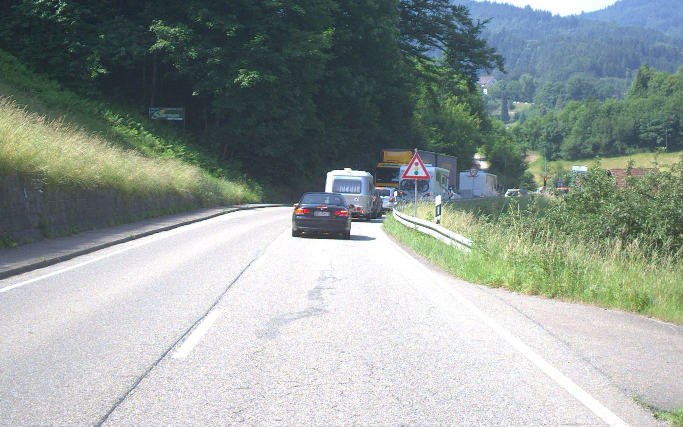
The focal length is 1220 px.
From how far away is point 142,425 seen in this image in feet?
25.0

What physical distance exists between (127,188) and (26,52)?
1284 inches

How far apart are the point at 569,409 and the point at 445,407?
34.2 inches

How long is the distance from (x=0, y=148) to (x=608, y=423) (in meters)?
19.2

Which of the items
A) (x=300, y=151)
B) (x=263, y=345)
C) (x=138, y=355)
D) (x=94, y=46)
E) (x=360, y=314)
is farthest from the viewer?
(x=300, y=151)

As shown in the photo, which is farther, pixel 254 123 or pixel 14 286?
pixel 254 123

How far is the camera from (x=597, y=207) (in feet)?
96.2

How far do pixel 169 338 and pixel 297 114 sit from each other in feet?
204

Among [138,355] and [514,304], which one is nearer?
[138,355]

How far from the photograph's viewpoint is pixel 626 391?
927cm

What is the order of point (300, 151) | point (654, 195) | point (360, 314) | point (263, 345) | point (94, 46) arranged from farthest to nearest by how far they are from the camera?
point (300, 151), point (94, 46), point (654, 195), point (360, 314), point (263, 345)

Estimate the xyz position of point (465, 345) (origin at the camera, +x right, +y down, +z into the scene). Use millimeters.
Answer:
(1231, 1316, 11862)

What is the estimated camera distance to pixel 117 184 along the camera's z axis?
124 ft

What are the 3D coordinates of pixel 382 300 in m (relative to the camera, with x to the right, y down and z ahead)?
(0.58, 1.22, 16.45)

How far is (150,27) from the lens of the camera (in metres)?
71.3

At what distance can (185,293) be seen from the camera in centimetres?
1693

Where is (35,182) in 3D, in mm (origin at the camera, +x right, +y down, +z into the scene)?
(-6874, -606, 27599)

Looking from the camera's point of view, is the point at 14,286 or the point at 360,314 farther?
the point at 14,286

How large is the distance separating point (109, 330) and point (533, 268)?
26.7 ft

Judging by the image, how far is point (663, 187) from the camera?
93.0ft

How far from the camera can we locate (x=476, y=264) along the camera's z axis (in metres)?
20.4

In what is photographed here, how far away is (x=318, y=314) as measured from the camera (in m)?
14.5

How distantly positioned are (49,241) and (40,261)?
5567 millimetres
